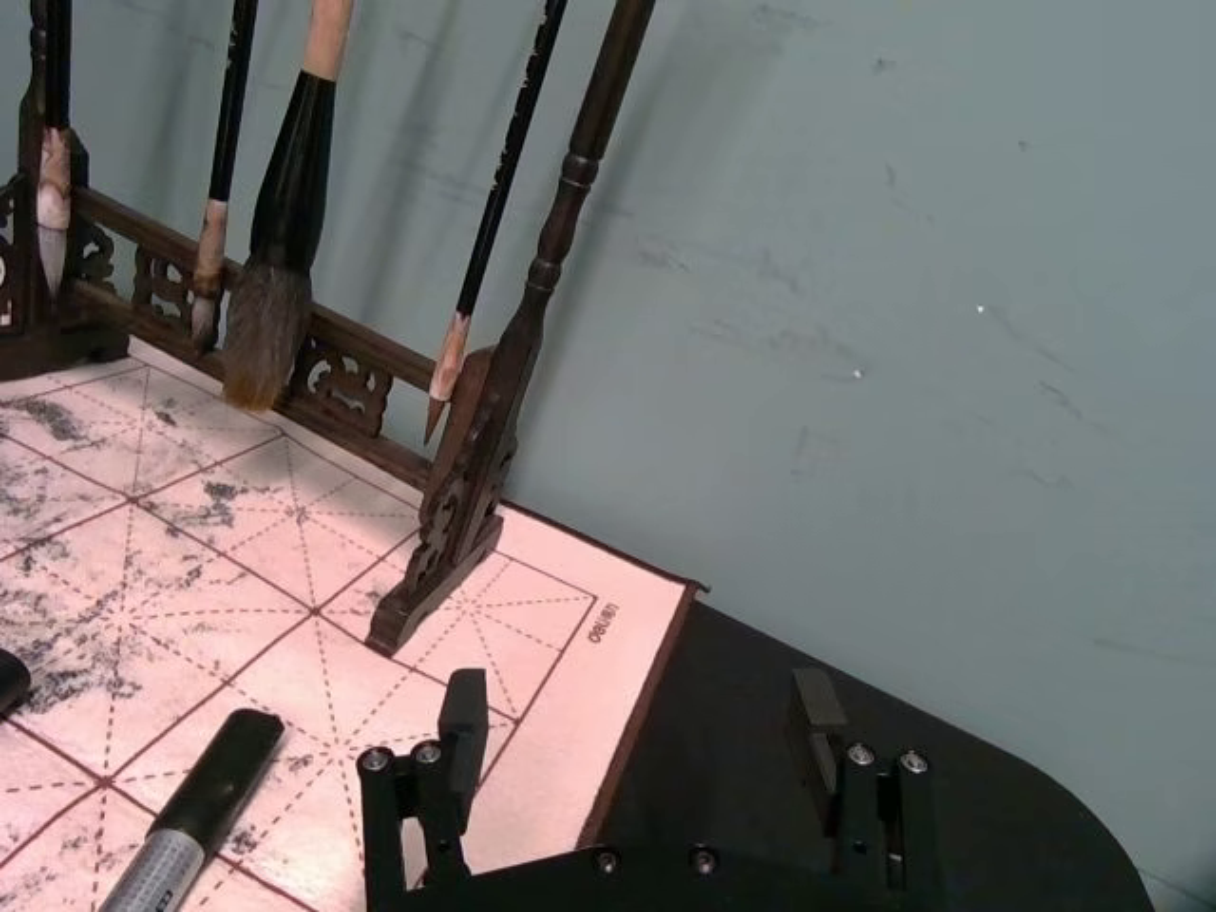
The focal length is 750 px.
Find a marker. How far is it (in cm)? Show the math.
Location: (187, 831)
Endpoints: (170, 801), (223, 837)
Apparent span = sqrt((223 - 170)^2 + (837 - 801)^2) = 64 px
Actual span ≈ 1.9 cm
Depth = focal length * actual span / apparent span = 750 * 1.9 / 64 = 22.3 cm
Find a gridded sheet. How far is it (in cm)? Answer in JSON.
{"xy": [200, 555], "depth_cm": 31.9}
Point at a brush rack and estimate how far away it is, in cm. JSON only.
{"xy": [348, 369], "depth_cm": 33.5}
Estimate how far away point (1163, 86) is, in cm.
30.5
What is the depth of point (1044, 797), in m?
0.379
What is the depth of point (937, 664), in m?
0.416
